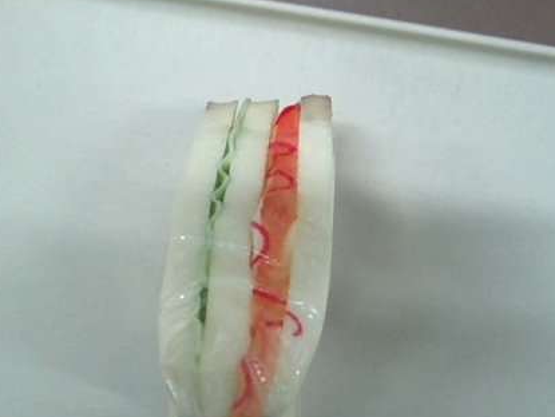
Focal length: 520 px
Question: What's the range from the camera to the spot at pixel column 71, row 130?
a. 51cm b. 24cm
Answer: b

Question: Roughly how far is the spot at pixel column 337, row 46 from the spot at pixel column 134, row 340 in the actual scene?
a. 17cm b. 7cm c. 11cm
Answer: a

Question: Need depth of the spot at pixel column 155, row 159 from the camera.
a. 24cm b. 52cm
Answer: a

Question: If I drew a straight line from the spot at pixel column 30, row 326 to the spot at pixel column 332, row 330, how long would it be?
a. 7cm b. 16cm
Answer: b

